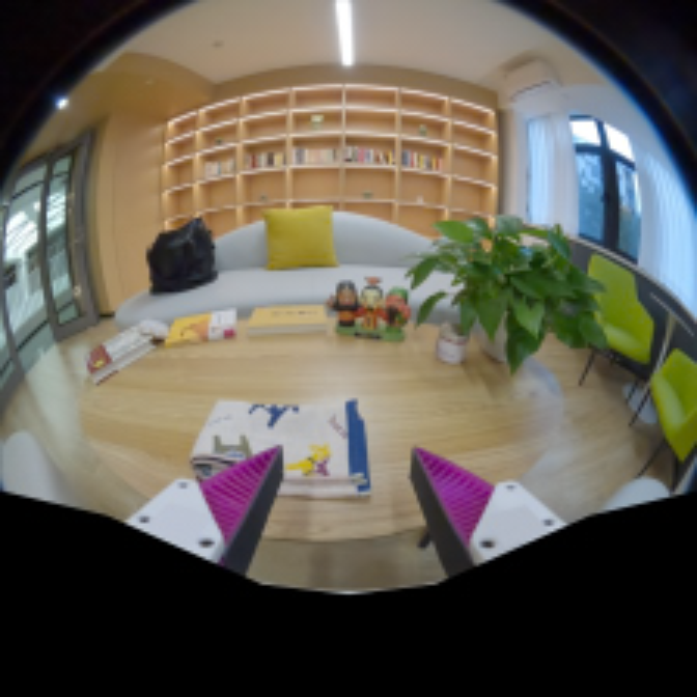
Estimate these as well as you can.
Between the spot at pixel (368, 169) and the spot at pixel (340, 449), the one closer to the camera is the spot at pixel (340, 449).
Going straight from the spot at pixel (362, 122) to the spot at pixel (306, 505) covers 320.2 cm.
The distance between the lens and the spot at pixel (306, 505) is 29.1 cm.
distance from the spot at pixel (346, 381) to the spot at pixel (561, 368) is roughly 58.4 cm
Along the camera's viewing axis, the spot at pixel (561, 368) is 56.7 cm out.
